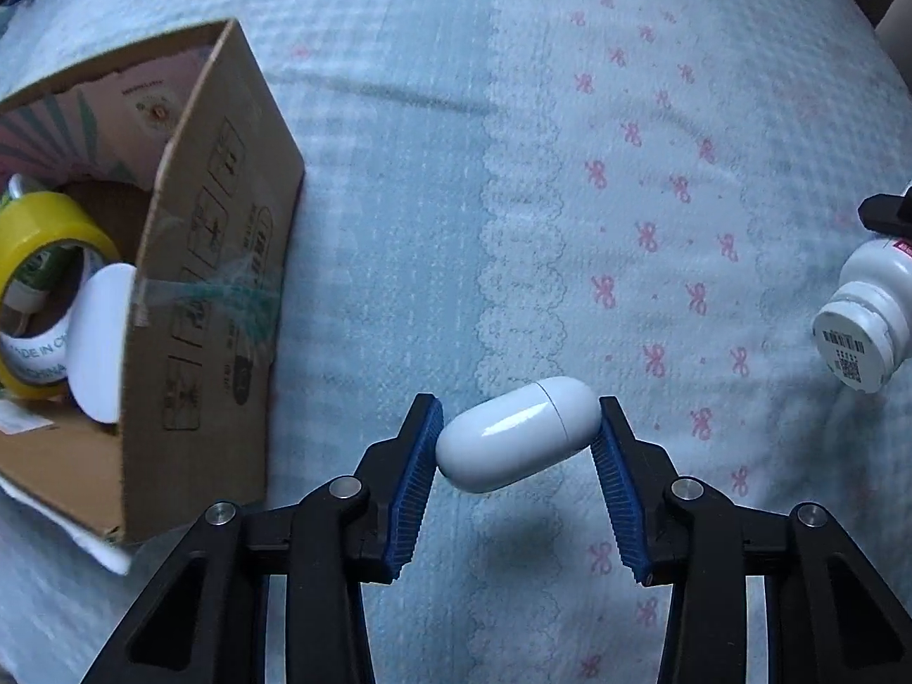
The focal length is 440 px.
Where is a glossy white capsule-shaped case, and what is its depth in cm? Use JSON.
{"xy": [517, 434], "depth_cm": 9.4}
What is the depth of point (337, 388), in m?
0.168
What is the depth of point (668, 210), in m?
0.206
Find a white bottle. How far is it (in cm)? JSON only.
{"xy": [884, 306], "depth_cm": 10.7}
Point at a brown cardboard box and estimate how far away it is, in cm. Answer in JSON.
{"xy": [213, 261], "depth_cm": 11.4}
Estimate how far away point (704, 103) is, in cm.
22.8
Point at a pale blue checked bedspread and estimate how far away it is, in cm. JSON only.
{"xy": [412, 149], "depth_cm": 19.9}
